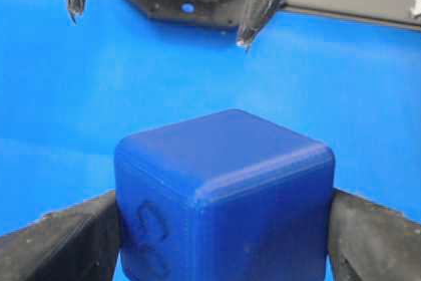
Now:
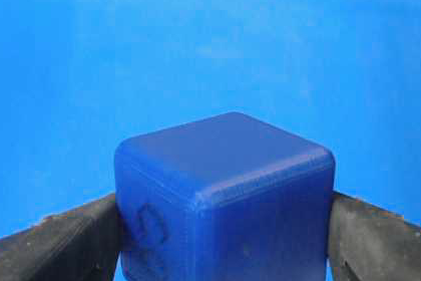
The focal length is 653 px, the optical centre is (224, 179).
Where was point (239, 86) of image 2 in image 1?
hidden
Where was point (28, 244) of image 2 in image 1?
on the gripper
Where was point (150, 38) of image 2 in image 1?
hidden
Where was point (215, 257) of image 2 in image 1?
moved
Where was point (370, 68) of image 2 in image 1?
hidden
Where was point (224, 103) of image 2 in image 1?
out of view
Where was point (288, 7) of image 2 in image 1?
hidden
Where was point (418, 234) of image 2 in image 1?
on the gripper
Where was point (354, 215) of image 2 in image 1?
on the gripper
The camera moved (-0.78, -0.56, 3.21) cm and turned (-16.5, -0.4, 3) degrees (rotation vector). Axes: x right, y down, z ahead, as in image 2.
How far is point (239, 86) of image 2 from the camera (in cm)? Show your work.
Match in image 1: hidden, so can't triangulate
Estimated depth ≈ 46.5 cm
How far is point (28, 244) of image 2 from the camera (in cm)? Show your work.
Match in image 1: it moves with the camera, so can't triangulate
Estimated depth ≈ 11.1 cm
